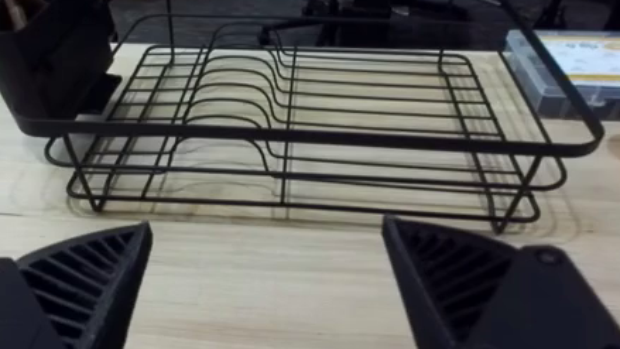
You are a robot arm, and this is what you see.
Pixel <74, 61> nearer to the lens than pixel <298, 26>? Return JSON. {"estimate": true}
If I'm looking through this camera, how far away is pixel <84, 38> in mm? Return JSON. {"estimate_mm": 460}
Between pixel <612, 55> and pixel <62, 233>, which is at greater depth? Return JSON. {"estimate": "pixel <612, 55>"}
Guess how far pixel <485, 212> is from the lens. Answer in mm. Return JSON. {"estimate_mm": 427}
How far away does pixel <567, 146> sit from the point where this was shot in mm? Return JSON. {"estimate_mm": 335}
